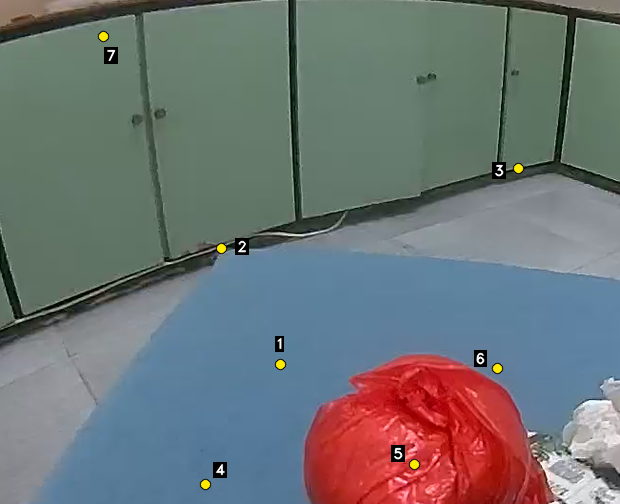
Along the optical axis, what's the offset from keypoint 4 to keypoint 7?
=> The gap is 100.8 centimeters.
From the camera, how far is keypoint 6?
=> Approximately 31.4 centimeters.
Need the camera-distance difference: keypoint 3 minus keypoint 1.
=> Depth difference is 193.0 centimeters.
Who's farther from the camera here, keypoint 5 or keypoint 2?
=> It would be keypoint 2.
